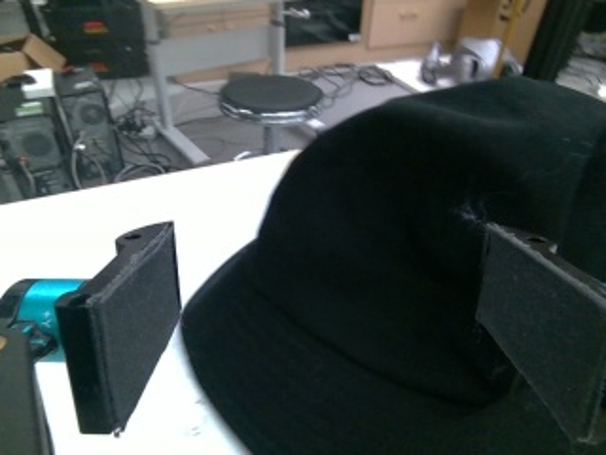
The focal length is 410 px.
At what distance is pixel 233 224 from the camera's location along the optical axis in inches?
14.09

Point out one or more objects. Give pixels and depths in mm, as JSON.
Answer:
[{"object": "brim", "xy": [285, 380], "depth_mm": 210}]

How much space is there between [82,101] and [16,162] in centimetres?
32.3

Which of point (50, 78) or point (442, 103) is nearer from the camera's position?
point (442, 103)

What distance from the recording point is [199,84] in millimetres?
2374

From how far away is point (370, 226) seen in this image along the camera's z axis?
20.4 cm

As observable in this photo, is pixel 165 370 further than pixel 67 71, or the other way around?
pixel 67 71

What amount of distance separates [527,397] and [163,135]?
1861 mm

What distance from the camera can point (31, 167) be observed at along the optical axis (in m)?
1.291

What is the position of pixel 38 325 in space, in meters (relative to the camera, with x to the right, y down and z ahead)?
(-0.047, 0.017, 0.071)

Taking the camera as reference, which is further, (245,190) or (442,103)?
(245,190)

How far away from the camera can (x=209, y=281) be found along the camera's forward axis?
0.884 ft

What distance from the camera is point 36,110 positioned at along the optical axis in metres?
1.260

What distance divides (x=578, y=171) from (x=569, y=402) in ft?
0.375

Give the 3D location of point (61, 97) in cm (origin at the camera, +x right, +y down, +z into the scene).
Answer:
(-84.9, -45.6, 140.5)

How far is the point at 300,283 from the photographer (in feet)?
0.701

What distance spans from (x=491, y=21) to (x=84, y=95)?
8.186 ft

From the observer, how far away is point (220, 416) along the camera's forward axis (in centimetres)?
22.0
